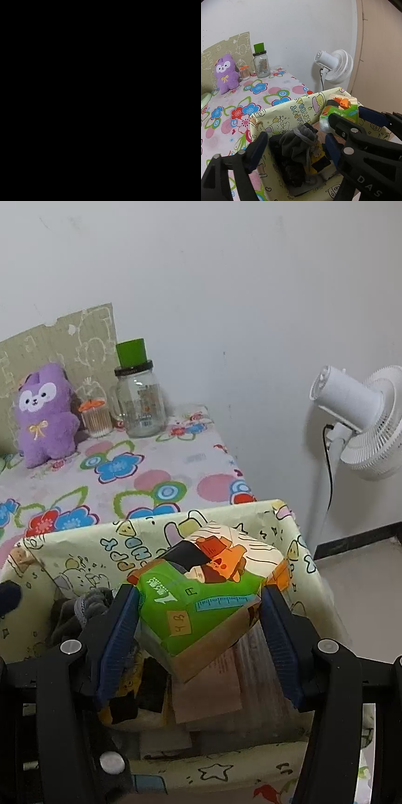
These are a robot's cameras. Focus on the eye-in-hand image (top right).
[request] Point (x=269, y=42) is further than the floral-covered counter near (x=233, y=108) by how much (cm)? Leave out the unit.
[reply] 21.2
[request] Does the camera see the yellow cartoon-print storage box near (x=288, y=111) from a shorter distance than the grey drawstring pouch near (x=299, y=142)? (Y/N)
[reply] N.
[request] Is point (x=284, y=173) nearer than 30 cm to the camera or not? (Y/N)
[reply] Y.
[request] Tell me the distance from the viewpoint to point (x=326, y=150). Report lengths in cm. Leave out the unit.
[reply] 13.6
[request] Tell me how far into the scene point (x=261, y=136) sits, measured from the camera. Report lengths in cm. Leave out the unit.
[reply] 9.3
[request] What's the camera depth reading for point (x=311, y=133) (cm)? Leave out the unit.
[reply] 13.3
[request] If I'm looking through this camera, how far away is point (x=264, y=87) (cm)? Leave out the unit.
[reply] 40.1
